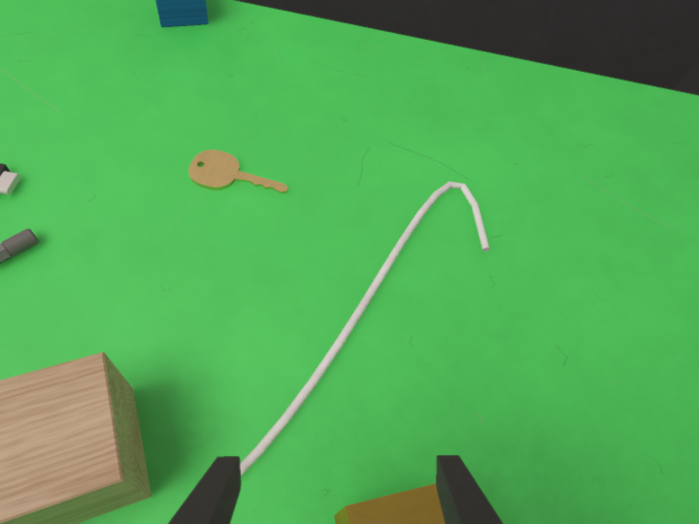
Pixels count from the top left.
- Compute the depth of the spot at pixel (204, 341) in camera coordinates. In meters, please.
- 0.237 meters
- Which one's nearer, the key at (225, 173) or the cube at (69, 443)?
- the cube
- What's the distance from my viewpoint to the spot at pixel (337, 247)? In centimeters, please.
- 27.3 centimeters
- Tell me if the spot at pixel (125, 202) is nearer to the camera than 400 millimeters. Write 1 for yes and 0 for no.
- 1
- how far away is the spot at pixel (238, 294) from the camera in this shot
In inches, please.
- 9.9 inches
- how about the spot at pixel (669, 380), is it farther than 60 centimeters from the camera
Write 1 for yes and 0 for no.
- 0
